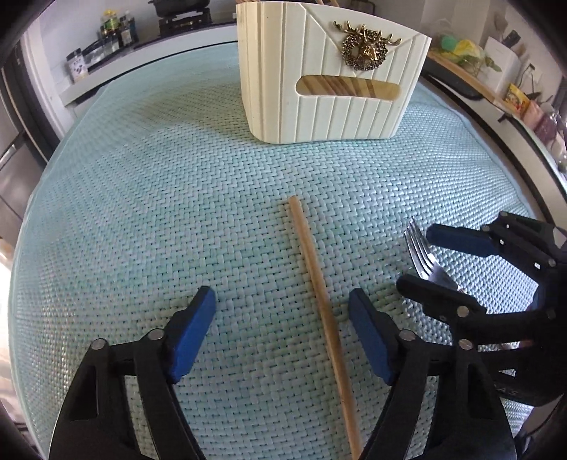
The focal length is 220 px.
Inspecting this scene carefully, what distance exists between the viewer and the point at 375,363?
7.2 cm

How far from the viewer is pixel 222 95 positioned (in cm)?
23.8

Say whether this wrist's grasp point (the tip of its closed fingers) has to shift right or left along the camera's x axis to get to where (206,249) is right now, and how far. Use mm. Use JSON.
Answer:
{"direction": "left", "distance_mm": 48}

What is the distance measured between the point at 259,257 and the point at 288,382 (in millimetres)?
76

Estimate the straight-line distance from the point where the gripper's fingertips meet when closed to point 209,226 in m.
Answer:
0.064

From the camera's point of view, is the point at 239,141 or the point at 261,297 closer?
the point at 261,297

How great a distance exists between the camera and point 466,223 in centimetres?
15.2

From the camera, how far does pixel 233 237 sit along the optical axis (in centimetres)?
13.9

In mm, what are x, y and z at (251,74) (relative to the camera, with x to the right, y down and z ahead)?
(-23, -123, 134)

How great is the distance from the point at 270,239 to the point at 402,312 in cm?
9.8

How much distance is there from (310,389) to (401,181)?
17.4cm

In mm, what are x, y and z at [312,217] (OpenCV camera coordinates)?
(20, -11, 147)

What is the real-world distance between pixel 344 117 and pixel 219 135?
11.8 centimetres

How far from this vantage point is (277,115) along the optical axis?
154 mm

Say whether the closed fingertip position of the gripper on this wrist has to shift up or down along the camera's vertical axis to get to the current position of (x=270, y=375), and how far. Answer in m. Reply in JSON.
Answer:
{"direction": "down", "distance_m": 0.040}

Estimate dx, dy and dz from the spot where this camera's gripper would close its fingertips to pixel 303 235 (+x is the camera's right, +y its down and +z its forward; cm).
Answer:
(1.4, -3.4, 0.8)

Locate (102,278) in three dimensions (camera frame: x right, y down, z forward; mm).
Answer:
(-133, 32, 119)

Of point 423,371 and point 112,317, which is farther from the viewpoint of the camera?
point 112,317

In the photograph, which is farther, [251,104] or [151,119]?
[151,119]

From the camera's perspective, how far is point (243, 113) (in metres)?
0.212

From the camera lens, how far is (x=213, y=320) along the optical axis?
0.113 meters

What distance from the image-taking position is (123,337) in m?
0.102

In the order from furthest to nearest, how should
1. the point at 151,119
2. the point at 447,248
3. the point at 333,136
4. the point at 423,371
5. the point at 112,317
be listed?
1. the point at 151,119
2. the point at 333,136
3. the point at 447,248
4. the point at 112,317
5. the point at 423,371

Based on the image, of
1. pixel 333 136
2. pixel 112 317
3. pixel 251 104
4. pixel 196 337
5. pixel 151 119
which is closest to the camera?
pixel 196 337

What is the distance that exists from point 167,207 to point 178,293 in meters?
0.067

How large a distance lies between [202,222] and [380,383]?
0.500 ft

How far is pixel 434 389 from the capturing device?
0.088 meters
